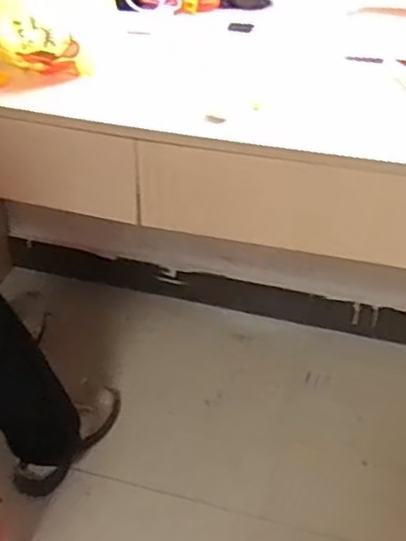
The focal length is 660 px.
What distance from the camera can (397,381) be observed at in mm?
1599

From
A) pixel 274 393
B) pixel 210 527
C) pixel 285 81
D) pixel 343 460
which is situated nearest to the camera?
pixel 285 81

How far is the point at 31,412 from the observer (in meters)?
1.252

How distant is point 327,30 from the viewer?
121.7cm

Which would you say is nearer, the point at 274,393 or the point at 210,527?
the point at 210,527

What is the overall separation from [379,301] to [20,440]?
0.930 metres

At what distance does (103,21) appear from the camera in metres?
1.023

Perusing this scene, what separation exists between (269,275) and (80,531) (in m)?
0.807

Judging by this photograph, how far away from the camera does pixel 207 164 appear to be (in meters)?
0.939

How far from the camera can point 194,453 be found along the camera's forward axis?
139.1 cm

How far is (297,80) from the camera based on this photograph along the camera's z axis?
38.66 inches

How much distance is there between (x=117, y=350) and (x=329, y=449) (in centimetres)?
54.2

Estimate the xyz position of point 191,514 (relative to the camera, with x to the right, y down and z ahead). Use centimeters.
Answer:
(-2.3, 46.7, 124.8)

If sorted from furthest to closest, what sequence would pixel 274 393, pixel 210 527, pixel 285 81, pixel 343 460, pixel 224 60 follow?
pixel 274 393, pixel 343 460, pixel 210 527, pixel 224 60, pixel 285 81

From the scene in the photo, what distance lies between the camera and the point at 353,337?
1672 mm

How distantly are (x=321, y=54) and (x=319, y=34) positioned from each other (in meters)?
0.095

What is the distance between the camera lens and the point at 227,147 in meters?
0.917

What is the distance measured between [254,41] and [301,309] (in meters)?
0.746

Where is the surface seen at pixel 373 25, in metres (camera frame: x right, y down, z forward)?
(0.301, -0.432, 1.213)

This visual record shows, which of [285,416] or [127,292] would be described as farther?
[127,292]

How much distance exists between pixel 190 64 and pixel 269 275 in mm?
775

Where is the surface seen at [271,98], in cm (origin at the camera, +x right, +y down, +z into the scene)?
(9.6, -24.0, 95.0)

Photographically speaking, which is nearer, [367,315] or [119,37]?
[119,37]
